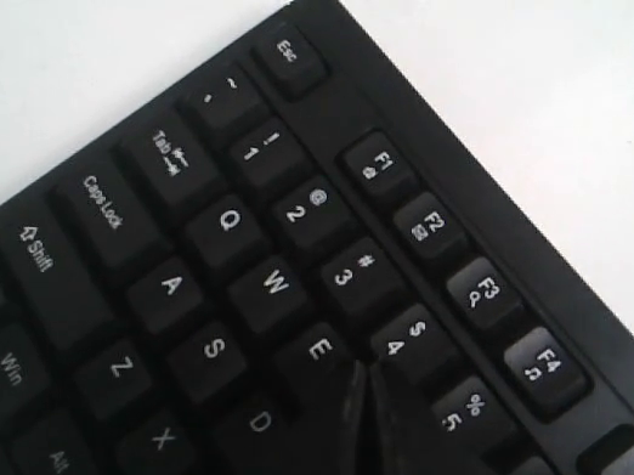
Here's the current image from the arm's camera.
how much to nudge the hand left or right for the keyboard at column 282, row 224
[mm] Number only. Count right as positive. Answer: -19
wrist camera: gripper needs up or down to point at the keyboard? Answer: up
How far must the jaws travel forward to reach the level of the keyboard in mm? Number only. Answer: 32
